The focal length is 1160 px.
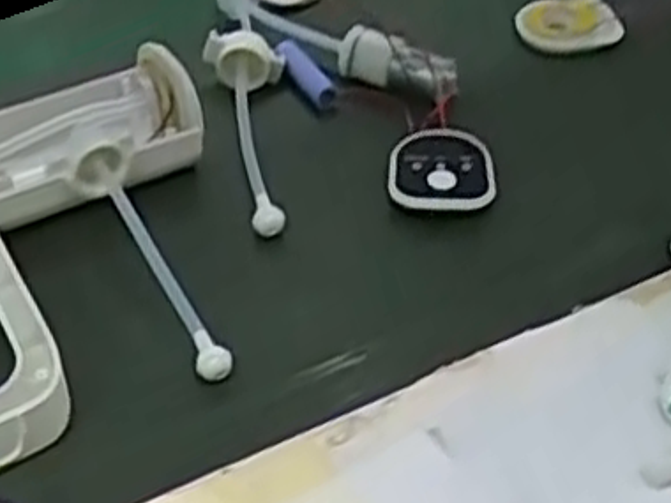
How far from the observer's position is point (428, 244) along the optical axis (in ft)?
1.766

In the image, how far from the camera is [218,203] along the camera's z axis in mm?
558

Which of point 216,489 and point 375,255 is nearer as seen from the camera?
point 216,489

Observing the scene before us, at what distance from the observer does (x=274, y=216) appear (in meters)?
0.539

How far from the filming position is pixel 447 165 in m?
0.562

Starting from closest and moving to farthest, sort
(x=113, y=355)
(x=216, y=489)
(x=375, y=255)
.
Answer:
1. (x=216, y=489)
2. (x=113, y=355)
3. (x=375, y=255)

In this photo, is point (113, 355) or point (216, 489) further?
point (113, 355)

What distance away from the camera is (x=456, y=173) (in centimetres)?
55.6

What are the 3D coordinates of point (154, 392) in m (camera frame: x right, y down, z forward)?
(-0.072, 0.057, 0.465)

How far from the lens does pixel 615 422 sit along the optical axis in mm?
422

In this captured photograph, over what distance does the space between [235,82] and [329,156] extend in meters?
0.071

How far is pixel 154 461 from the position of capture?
0.447 metres

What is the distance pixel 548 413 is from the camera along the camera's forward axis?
0.426 meters

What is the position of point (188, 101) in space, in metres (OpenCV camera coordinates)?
(-0.069, -0.070, 0.556)

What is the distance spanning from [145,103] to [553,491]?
11.07 inches

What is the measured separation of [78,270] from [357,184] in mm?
140

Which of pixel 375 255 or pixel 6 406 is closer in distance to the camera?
pixel 6 406

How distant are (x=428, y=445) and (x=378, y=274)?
0.131 metres

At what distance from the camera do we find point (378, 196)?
55.5 cm

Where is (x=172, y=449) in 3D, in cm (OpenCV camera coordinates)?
(-6.4, 7.7, 45.1)

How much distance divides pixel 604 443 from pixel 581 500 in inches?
1.02

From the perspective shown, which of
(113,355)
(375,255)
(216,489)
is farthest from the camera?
(375,255)

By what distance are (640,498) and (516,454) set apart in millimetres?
46
